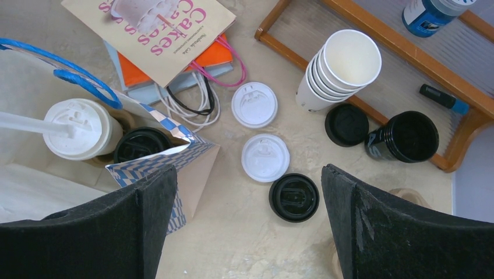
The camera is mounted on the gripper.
What's the approach-axis offset to the loose lids at (265,158) from the fingertips? -> 20.1 cm
Is the loose lids at (265,158) leftward or rightward of the gripper? -> right
